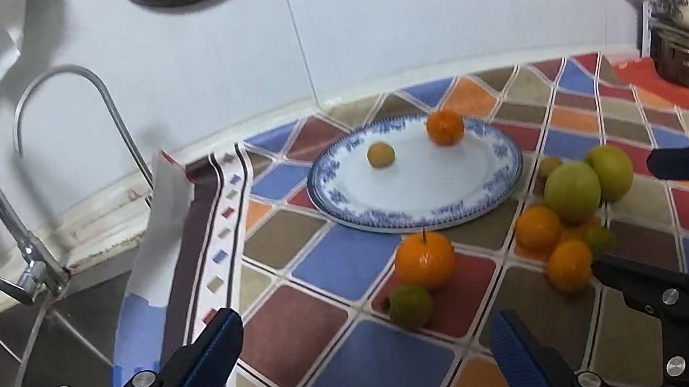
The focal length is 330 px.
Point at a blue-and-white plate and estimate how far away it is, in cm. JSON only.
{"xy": [433, 187], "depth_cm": 30.6}
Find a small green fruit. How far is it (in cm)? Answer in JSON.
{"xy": [412, 303], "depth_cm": 18.9}
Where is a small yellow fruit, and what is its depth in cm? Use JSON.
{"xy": [379, 155], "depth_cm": 34.1}
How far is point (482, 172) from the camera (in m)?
0.302
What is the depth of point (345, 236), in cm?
28.3
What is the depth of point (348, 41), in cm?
39.0
